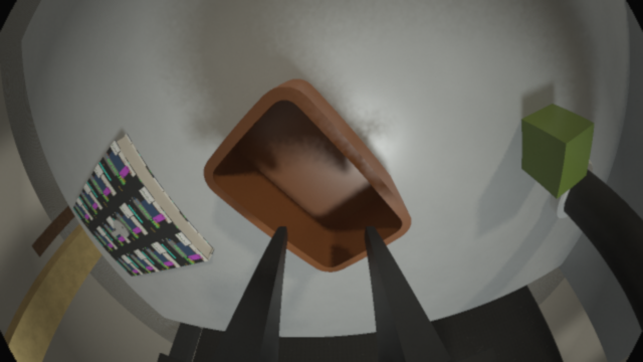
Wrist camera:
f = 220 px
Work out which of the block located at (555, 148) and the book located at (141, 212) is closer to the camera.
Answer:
the block
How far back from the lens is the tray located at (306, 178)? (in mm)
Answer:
158 mm
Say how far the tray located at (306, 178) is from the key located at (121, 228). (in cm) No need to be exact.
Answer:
23 cm
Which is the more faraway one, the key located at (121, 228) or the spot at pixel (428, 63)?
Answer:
the key located at (121, 228)
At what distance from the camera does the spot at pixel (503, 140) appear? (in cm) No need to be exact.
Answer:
14 cm
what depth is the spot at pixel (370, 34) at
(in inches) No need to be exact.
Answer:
4 in
